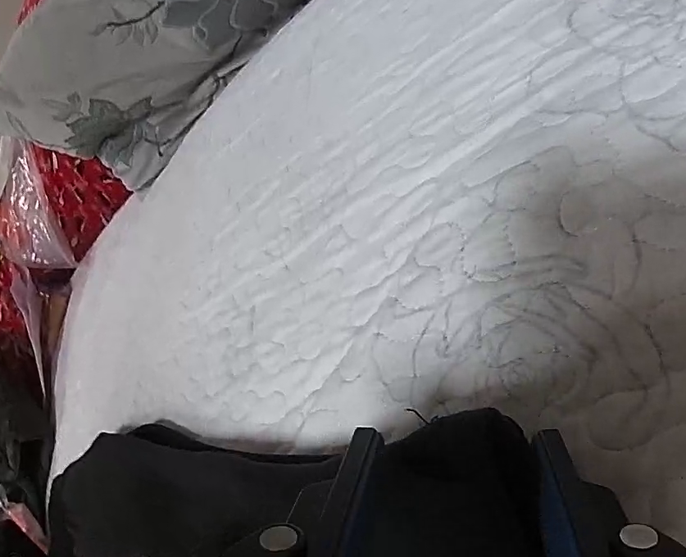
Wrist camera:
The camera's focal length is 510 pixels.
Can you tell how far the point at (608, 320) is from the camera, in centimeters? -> 11.7 cm
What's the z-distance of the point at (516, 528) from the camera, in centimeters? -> 11.9 cm
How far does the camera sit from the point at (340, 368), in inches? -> 7.7 in
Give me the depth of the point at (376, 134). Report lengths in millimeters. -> 225 mm
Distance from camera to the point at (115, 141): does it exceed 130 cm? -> No
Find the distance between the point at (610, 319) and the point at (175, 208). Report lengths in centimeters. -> 38.8 cm
